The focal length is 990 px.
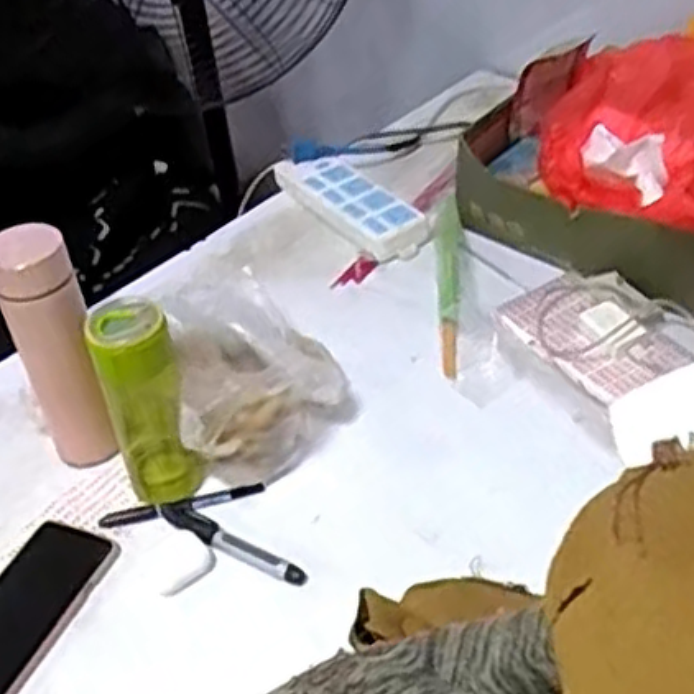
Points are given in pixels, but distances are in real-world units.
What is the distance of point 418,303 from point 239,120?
729 mm

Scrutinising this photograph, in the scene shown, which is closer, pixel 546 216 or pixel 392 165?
pixel 546 216

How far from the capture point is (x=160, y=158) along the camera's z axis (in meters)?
2.00

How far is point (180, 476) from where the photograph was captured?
0.90 meters

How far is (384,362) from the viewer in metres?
1.04

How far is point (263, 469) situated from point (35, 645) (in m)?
0.24

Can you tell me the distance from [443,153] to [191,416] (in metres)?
0.70

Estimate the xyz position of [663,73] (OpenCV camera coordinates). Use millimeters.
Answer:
(372, -322, 1152)

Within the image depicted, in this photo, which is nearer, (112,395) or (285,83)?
(112,395)

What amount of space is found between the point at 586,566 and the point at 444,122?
4.106 ft

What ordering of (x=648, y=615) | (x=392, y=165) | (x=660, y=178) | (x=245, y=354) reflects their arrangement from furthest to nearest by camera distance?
1. (x=392, y=165)
2. (x=660, y=178)
3. (x=245, y=354)
4. (x=648, y=615)

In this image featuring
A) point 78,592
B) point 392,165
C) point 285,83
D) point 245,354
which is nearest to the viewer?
point 78,592

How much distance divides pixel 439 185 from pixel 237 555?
610 millimetres

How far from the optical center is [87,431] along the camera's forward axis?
0.93 meters

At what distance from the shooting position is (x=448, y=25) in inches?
63.26

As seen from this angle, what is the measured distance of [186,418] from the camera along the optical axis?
31.27 inches

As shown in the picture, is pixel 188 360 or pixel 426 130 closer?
pixel 188 360

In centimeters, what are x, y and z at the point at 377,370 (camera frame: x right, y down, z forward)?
(3.2, 2.5, 103.1)

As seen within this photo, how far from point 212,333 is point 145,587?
0.25 meters

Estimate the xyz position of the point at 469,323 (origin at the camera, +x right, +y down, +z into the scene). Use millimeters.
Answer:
(131, -26, 1060)

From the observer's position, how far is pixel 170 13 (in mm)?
1550

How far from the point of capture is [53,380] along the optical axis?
2.900 ft

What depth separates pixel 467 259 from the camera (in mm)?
1151
